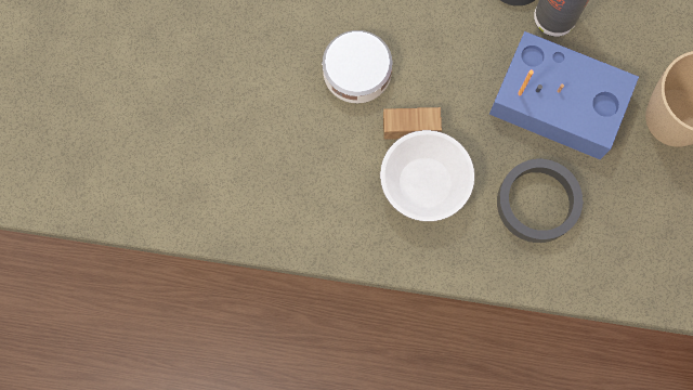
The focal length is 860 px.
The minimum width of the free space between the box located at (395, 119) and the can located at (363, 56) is 0.024m.
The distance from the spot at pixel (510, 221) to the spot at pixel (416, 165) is 0.131m.
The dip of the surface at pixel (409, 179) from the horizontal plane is 0 degrees.
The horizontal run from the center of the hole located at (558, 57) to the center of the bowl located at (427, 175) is 0.214m.
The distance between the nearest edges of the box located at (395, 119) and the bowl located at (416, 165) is 0.007m.
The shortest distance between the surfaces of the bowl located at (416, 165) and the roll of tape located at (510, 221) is 0.038m.
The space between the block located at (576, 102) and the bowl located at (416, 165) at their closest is 0.065m.
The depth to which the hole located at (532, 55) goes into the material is 0.009m.
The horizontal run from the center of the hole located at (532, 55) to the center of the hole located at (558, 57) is 0.031m.
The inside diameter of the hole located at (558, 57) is 0.014m.
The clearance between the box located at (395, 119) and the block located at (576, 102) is 0.062m.
